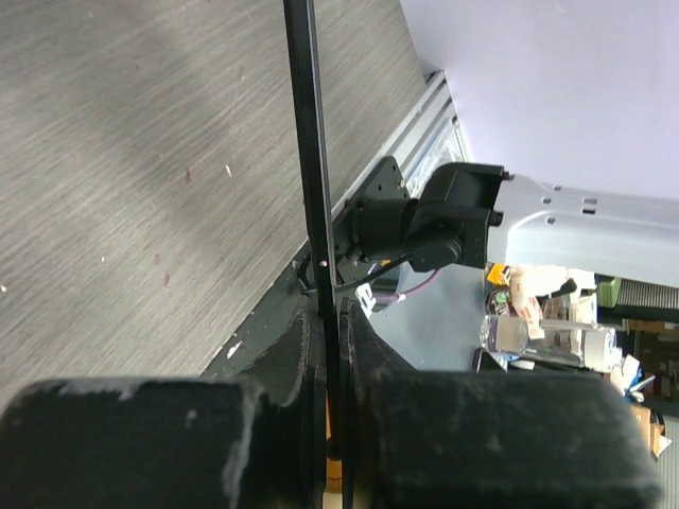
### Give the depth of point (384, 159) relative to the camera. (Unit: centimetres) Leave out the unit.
47.8

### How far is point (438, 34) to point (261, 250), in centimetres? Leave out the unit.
42.4

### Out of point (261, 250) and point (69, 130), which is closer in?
point (69, 130)

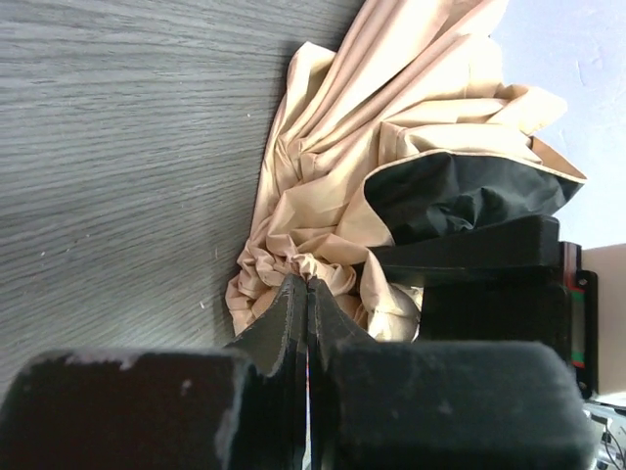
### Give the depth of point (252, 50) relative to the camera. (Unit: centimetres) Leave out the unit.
16.5

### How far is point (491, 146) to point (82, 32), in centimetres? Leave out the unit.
19.1

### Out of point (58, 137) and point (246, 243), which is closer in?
point (58, 137)

